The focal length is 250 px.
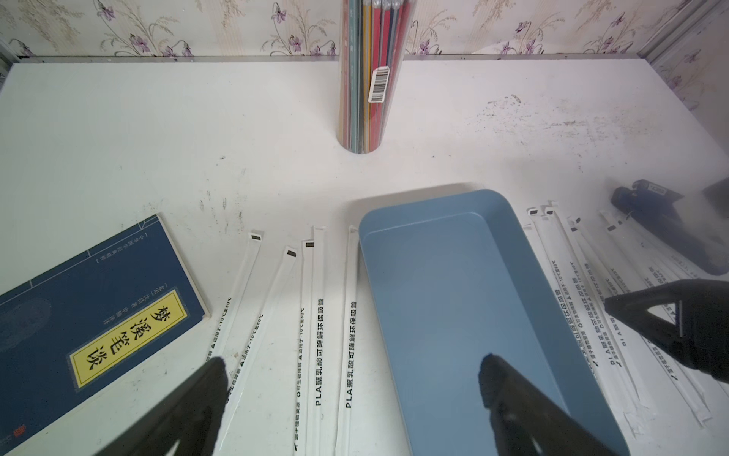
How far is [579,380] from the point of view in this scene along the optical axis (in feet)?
0.795

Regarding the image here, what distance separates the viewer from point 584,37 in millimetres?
511

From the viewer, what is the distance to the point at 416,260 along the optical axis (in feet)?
0.988

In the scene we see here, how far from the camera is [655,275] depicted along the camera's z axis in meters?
0.331

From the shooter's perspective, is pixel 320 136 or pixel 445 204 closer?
pixel 445 204

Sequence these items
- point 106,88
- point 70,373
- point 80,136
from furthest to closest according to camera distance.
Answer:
point 106,88, point 80,136, point 70,373

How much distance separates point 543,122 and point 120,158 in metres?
0.618

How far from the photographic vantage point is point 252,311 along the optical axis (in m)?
0.263

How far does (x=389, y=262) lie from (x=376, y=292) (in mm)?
37

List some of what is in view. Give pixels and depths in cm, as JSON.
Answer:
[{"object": "blue book", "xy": [90, 315], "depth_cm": 23.8}]

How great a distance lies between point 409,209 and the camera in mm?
294

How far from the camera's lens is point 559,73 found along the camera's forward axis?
483 millimetres

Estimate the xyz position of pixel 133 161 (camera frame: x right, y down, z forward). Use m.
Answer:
(-0.281, -0.074, 0.315)

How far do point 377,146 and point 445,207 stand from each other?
124 millimetres

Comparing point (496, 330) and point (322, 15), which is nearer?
point (496, 330)

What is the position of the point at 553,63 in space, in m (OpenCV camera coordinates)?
(0.375, -0.293, 0.494)

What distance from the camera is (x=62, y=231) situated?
272 millimetres

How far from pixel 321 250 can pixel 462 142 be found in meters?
0.264
